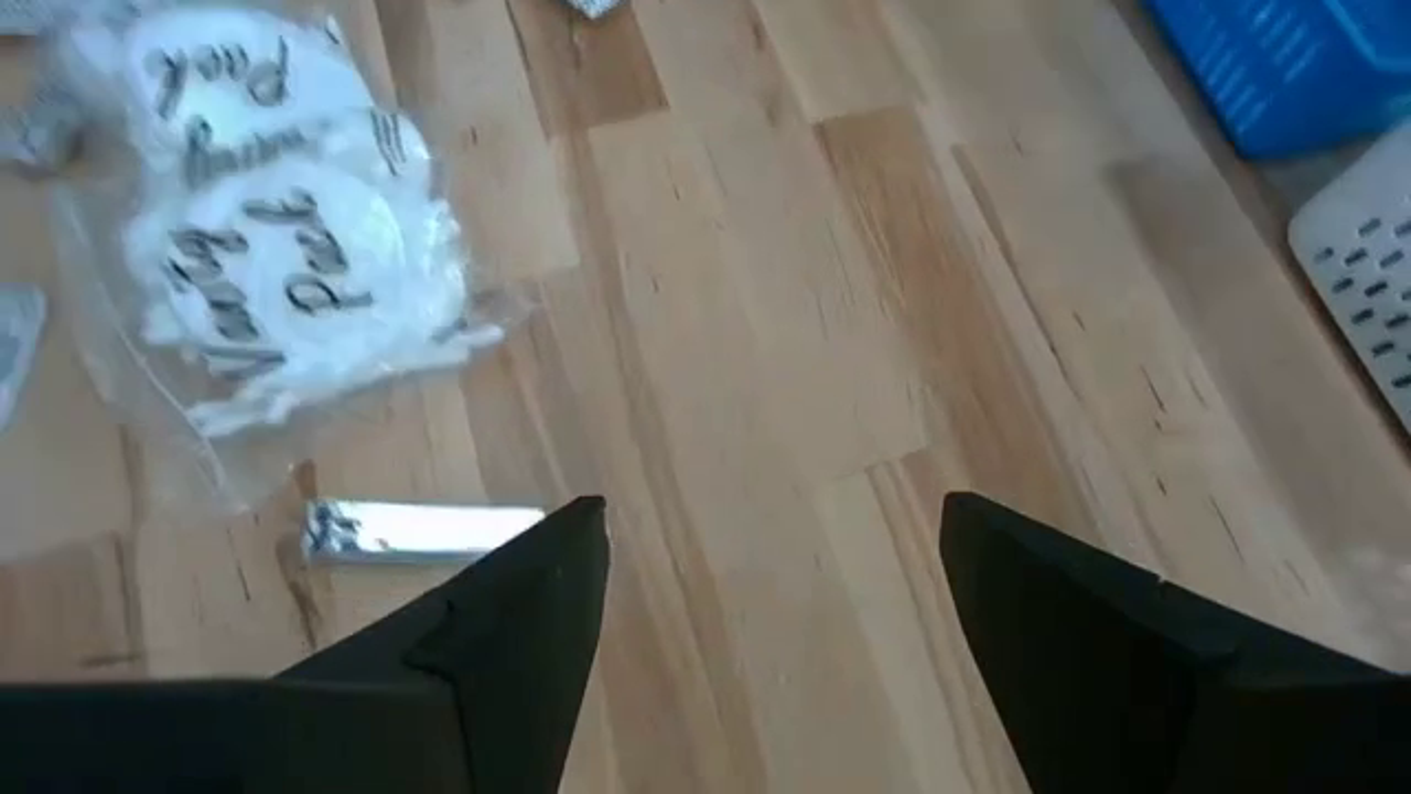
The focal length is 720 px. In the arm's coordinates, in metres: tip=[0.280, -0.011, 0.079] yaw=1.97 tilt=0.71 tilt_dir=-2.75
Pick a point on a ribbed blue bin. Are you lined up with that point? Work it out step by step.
Ribbed blue bin: at (1295, 62)
Going straight down, the gripper lands at: (757, 580)
Gap right in the picture ≈ 0.163 m
Gap up in the picture ≈ 0.149 m
Picture right, in the arm's axes = (cos(yaw), sin(yaw)) = (cos(1.97), sin(1.97)) = (-0.389, 0.921)
Picture up, in the arm's axes = (-sin(yaw), cos(yaw)) = (-0.921, -0.389)
Move = gap right · picture right + gap up · picture up = 0.163 · (-0.389, 0.921) + 0.149 · (-0.921, -0.389) = (-0.201, 0.092) m
New position = tip + move = (0.280, -0.011) + (-0.201, 0.092) = (0.079, 0.081) m
Distance to move = √((-0.201)² + 0.092²) = 0.221 m
Lined up (within 0.02 m)? 0.221 ≥ 0.02, so no
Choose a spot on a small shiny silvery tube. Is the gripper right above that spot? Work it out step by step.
Small shiny silvery tube: at (360, 530)
Going straight down, the gripper lands at: (757, 580)
Gap right in the picture ≈ -0.103 m
Gap up in the picture ≈ 0.011 m
Picture right, in the arm's axes = (cos(yaw), sin(yaw)) = (cos(1.97), sin(1.97)) = (-0.389, 0.921)
Picture up, in the arm's axes = (-sin(yaw), cos(yaw)) = (-0.921, -0.389)
Move = gap right · picture right + gap up · picture up = -0.103 · (-0.389, 0.921) + 0.011 · (-0.921, -0.389) = (0.030, -0.099) m
New position = tip + move = (0.280, -0.011) + (0.030, -0.099) = (0.310, -0.110) m
Distance to move = √(0.030² + (-0.099)²) = 0.103 m
Lined up (within 0.02 m)? 0.103 ≥ 0.02, so no
